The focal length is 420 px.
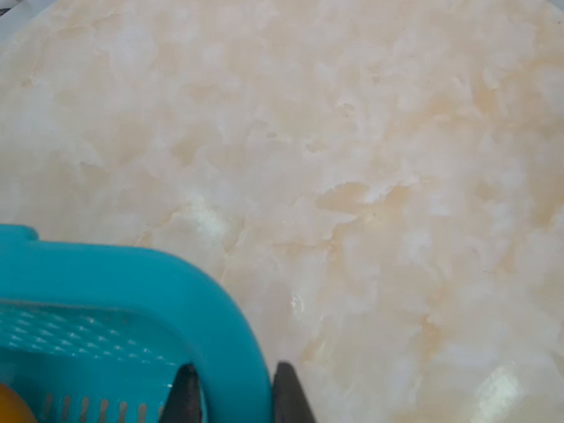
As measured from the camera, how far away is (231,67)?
0.25m

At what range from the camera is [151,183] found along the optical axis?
230mm

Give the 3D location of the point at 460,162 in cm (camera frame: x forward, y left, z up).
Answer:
(23.7, -9.6, 2.6)

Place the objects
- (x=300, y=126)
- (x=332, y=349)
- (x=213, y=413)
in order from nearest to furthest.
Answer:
(x=213, y=413) → (x=332, y=349) → (x=300, y=126)

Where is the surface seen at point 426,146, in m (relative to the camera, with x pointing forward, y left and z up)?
(0.239, -0.079, 0.035)

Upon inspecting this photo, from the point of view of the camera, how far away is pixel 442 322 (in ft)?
0.72

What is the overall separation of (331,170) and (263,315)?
0.08 meters

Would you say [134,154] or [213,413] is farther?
[134,154]

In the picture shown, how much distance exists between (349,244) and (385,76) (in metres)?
0.10

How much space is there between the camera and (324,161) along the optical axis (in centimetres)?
23.5

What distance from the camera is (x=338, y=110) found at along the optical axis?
24.2 centimetres

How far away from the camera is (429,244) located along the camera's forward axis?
0.745ft

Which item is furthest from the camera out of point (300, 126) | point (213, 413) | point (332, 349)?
point (300, 126)

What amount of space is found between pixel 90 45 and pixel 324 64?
0.15 meters

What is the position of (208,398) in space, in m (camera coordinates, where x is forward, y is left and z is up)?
(0.081, 0.014, -0.031)

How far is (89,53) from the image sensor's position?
0.812ft

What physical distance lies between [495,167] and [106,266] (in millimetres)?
215

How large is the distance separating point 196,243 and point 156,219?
0.085 ft

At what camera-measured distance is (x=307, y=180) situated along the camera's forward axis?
23.2 cm

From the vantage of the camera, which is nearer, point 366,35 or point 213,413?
point 213,413

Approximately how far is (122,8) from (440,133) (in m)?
0.21

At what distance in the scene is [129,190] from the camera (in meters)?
0.23
